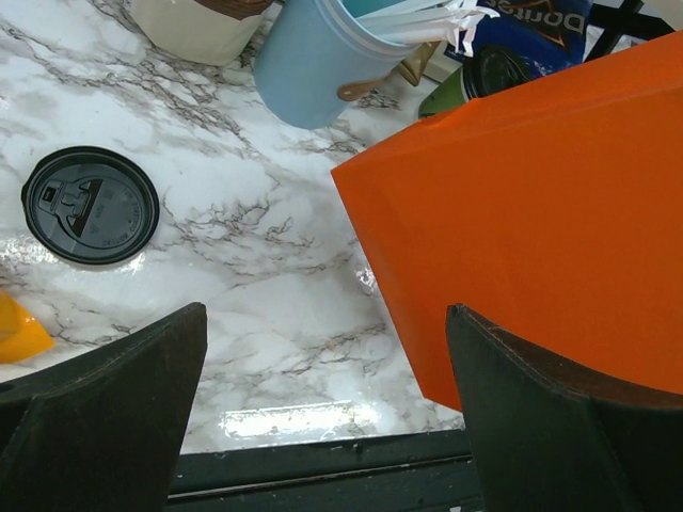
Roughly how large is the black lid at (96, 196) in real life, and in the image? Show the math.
Physical size ~ 9.1 cm
Opposite edges: (60, 255), (122, 155)
Size in the image = sqrt((122 - 60)**2 + (255 - 155)**2) = 118 px
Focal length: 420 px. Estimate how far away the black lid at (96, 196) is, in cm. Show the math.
Depth = focal length * physical size / size in the image = 420 * 9.1 / 118 = 32.4 cm
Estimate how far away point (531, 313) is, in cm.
24.0
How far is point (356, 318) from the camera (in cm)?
44.2
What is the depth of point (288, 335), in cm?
40.3
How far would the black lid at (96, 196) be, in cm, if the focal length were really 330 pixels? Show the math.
Depth = focal length * physical size / size in the image = 330 * 9.1 / 118 = 25.4 cm
